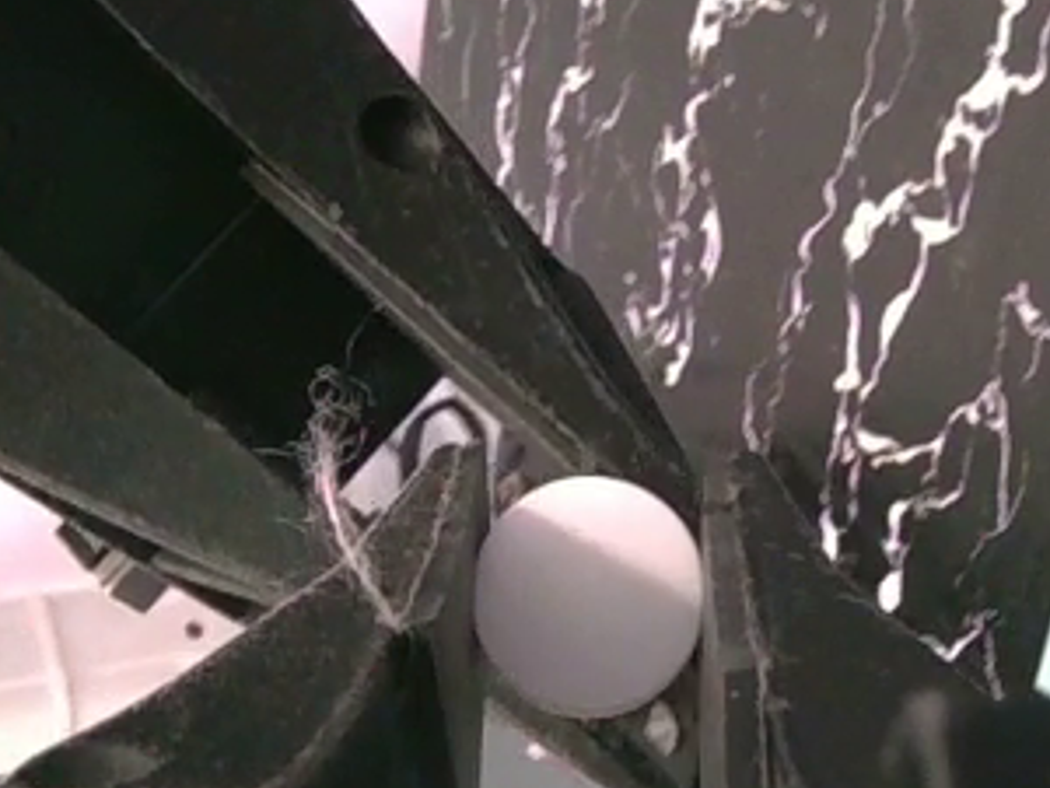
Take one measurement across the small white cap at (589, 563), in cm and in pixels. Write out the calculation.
Physical size ≈ 2.0 cm
Opposite edges: (589, 478), (589, 716)
Size in pixels = 716 - 478 = 238 px
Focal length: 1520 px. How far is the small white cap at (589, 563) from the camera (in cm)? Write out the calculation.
Depth = focal length × physical size / size in pixels = 1520 × 2.0 / 238 = 12.8 cm
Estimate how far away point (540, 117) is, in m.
0.649
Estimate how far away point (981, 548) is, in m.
0.428
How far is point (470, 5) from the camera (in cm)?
70.1
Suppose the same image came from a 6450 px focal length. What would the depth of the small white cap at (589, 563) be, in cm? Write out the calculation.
Depth = focal length × physical size / size in pixels = 6450 × 2.0 / 238 = 54.2 cm
